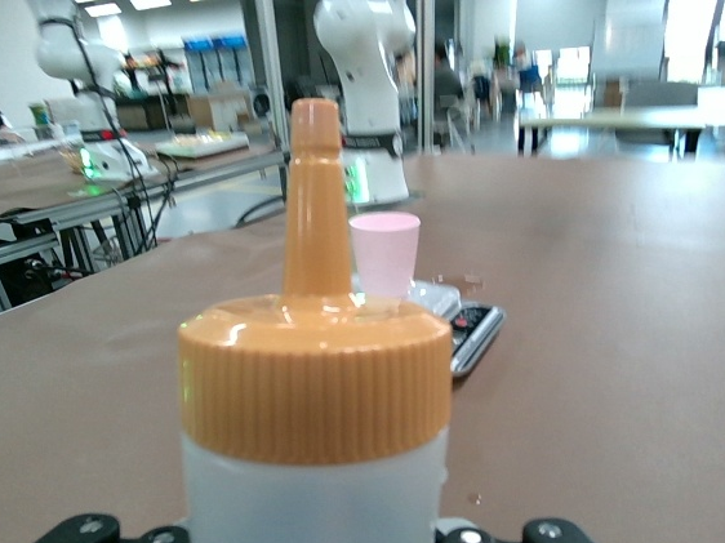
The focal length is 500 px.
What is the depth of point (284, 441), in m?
0.073
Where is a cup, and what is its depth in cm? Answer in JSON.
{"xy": [386, 237], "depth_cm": 50.9}
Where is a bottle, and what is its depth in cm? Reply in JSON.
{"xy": [317, 383], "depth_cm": 7.4}
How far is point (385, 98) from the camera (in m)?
1.002
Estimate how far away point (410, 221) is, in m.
0.553
